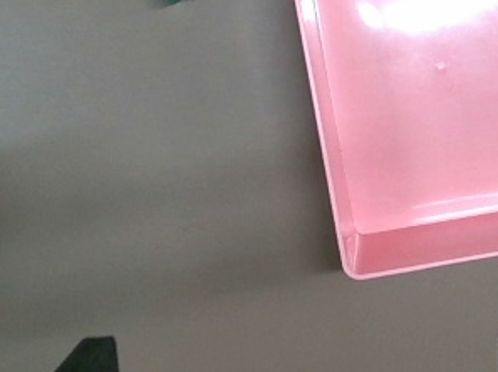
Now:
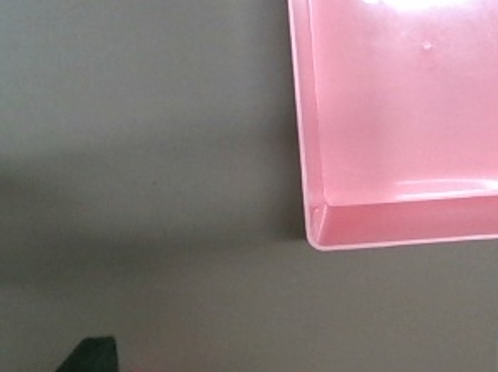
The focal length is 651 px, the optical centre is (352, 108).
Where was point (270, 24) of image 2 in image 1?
[285, 60]
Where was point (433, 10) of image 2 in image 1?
[443, 31]
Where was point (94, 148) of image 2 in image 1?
[123, 200]
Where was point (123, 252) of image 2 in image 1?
[160, 301]
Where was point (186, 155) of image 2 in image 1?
[215, 197]
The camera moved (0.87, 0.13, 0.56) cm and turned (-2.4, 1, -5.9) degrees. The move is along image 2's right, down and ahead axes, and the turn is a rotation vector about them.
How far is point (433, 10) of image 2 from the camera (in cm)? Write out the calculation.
In image 1: (443, 31)
Lens distortion: small
Corrected for the turn = (443, 31) rotated by (2.4, -1, 5.9) degrees = (441, 13)
Parallax in x = 441 - 433 = 8 px, too small to triangulate
Estimated depth ≈ 62.4 cm
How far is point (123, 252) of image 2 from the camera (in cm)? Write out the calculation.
In image 1: (160, 301)
Lens distortion: small
Corrected for the turn = (160, 301) rotated by (2.4, -1, 5.9) degrees = (132, 252)
Parallax in x = 132 - 123 = 9 px, too small to triangulate
Estimated depth ≈ 65.5 cm
